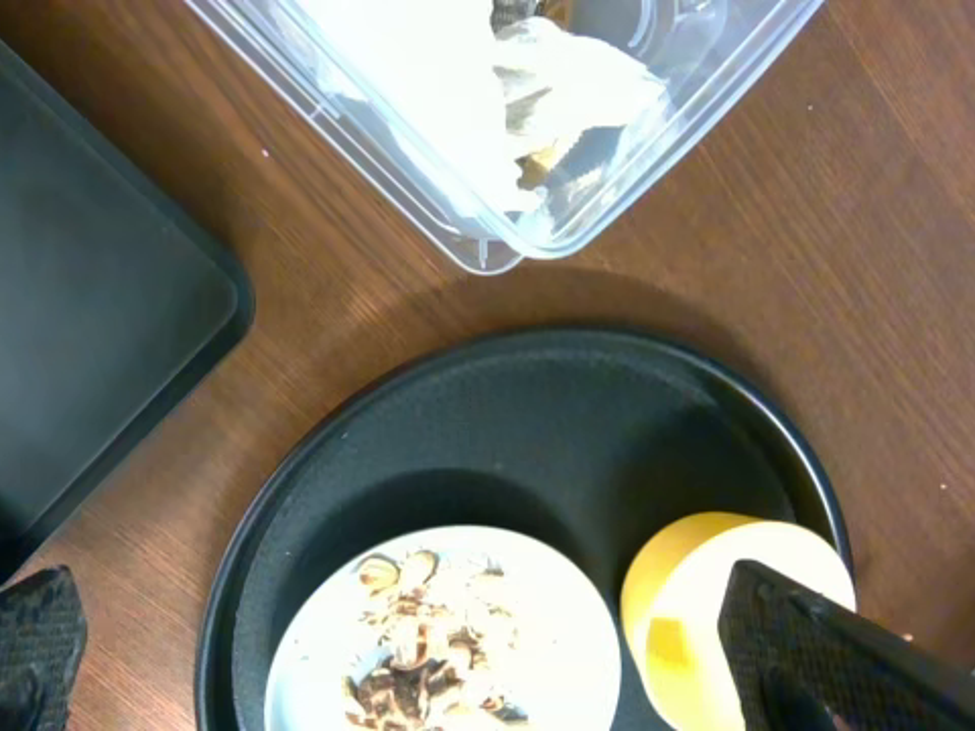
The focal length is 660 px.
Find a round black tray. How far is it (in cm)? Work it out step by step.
Position in the image: (561, 435)
Edge pixels: (216, 579), (783, 418)
Size in pixels = sqrt((783 - 216)^2 + (579 - 418)^2) = 589 px
True size ≈ 30.5 cm
Depth = focal length * true size / size in pixels = 660 * 30.5 / 589 = 34.2 cm
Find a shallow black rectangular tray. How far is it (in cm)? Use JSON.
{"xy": [7, 305], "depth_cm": 29.2}
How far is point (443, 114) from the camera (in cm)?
27.0
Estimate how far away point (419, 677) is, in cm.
33.3
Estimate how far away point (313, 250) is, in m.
0.32
